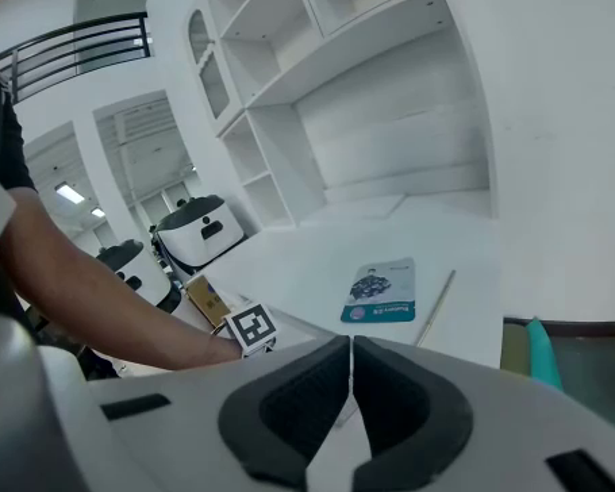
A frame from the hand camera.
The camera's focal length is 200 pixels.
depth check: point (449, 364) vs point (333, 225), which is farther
point (333, 225)
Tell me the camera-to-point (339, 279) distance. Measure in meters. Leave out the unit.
0.410
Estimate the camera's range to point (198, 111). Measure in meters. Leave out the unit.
1.402
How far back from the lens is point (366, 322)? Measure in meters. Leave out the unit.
0.286
